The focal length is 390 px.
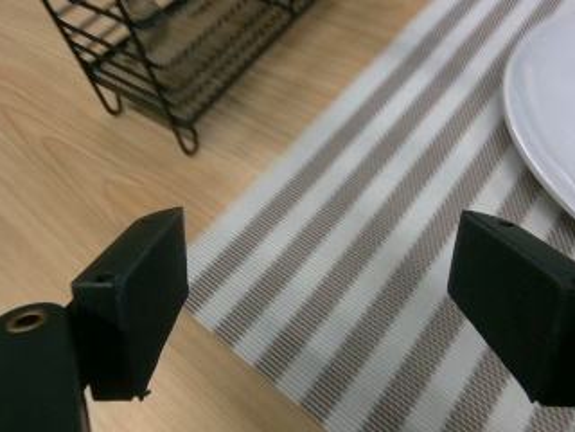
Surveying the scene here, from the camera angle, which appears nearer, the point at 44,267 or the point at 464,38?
the point at 44,267

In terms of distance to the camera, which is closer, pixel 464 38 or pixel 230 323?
pixel 230 323

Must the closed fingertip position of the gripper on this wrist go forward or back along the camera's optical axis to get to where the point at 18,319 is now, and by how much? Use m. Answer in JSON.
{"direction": "back", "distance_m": 0.050}

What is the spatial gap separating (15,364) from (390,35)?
27.3 cm

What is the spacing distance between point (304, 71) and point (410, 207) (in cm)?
11.5

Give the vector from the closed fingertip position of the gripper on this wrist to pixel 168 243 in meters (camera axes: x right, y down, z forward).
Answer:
(-0.033, 0.000, -0.025)

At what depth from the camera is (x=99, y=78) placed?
0.731 ft

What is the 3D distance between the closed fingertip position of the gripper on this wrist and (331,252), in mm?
71

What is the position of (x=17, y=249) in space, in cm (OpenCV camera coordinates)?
(-13.7, 1.7, 19.3)

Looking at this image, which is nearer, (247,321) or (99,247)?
(247,321)

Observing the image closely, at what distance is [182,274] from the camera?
9.7 centimetres

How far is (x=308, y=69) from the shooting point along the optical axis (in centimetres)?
24.8

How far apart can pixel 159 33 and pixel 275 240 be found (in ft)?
0.62

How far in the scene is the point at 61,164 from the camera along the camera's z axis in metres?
0.22

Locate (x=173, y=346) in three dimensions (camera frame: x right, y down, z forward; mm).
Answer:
(-48, 55, 164)

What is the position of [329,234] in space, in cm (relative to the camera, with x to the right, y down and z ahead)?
(2.0, 0.9, 18.6)

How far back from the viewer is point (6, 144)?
0.23m

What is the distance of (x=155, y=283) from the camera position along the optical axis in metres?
0.08

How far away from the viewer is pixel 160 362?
0.16 m

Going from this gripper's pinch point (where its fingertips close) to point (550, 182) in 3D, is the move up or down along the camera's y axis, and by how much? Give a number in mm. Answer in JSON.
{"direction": "up", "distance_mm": 21}

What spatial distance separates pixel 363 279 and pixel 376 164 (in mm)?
65

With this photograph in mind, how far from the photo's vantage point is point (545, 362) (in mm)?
72

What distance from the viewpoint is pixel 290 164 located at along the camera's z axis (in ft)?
0.69

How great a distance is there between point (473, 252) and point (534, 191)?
0.410 feet

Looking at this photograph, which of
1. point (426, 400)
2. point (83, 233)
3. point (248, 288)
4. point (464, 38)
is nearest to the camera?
point (426, 400)

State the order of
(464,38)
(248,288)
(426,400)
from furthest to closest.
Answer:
(464,38)
(248,288)
(426,400)

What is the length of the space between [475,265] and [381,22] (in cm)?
22.7
